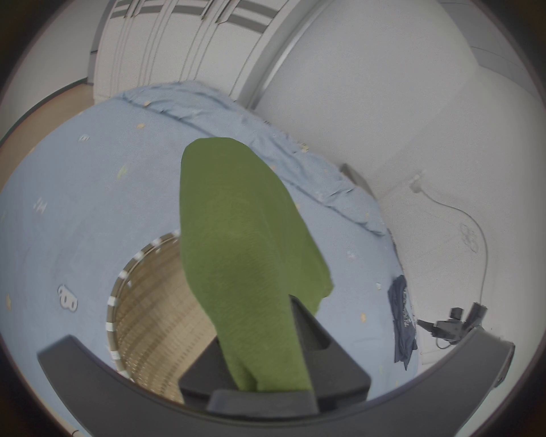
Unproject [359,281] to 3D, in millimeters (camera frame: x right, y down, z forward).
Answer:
(329, 236, 483)

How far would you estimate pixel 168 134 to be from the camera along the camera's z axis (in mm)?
384

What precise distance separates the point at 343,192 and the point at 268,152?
43.1cm

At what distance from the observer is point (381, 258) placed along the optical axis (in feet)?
2.320

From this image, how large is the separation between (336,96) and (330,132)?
0.354 metres

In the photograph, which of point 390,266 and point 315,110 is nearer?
point 390,266

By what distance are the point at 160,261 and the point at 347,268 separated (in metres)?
0.546

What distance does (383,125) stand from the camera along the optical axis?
1135 mm

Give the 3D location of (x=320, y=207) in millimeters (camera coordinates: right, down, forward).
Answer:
(204, -49, 610)

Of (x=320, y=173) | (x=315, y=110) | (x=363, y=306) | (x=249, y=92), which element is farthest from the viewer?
(x=315, y=110)

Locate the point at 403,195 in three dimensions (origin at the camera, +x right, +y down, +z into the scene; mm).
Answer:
(1175, -206, 1037)

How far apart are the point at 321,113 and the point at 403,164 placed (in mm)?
1017

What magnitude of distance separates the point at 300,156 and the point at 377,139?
4.158 feet

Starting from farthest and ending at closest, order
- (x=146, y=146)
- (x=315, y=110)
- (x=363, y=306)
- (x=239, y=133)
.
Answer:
(x=315, y=110) > (x=239, y=133) > (x=363, y=306) > (x=146, y=146)

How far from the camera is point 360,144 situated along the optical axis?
4.383ft

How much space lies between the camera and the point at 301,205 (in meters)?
0.542

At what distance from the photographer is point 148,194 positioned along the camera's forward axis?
0.856ft

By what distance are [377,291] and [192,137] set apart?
95.7 centimetres

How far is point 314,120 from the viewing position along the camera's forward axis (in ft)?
4.102

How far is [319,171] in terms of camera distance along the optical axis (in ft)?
2.281

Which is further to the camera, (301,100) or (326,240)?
(301,100)

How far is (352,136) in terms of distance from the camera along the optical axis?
1295mm

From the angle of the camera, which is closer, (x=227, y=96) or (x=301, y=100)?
(x=227, y=96)
